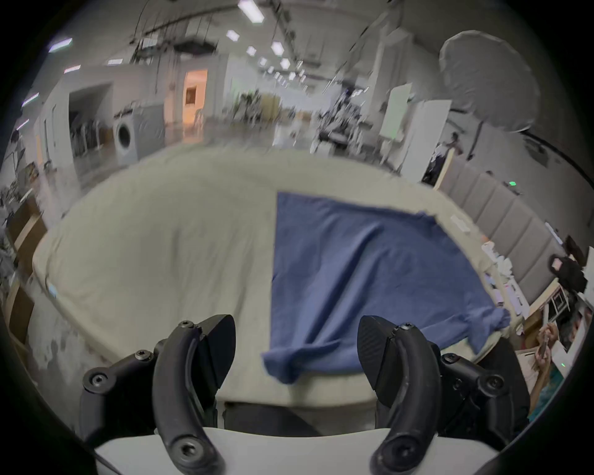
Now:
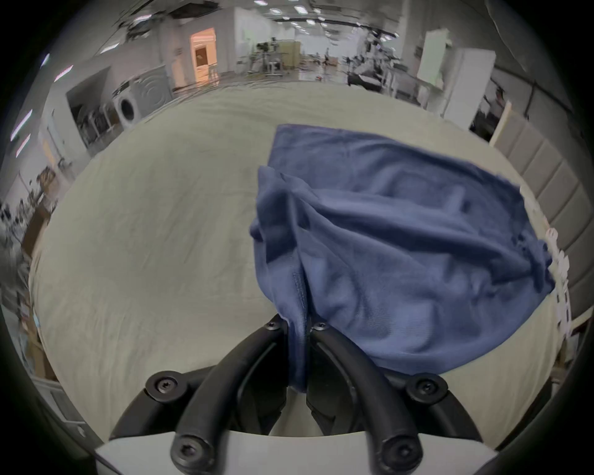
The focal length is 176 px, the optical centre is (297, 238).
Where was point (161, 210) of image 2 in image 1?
[233, 227]
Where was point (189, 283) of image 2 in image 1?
[262, 255]
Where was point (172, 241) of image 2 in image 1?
[247, 241]
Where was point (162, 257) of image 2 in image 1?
[243, 246]
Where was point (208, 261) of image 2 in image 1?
[269, 248]
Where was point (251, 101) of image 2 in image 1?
[259, 167]
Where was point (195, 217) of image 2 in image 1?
[256, 232]
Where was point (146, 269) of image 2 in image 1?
[234, 251]
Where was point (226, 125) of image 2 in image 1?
[251, 185]
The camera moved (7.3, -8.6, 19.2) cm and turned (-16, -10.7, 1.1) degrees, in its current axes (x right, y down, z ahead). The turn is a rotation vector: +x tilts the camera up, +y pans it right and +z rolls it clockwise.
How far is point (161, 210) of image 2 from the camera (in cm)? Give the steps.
Match in image 1: (233, 227)
Lens distortion: too large to triangulate
Estimated depth ~ 14.3 cm
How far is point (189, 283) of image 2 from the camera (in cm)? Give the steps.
Match in image 1: (262, 255)
Lens distortion: too large to triangulate
Estimated depth ~ 10.7 cm
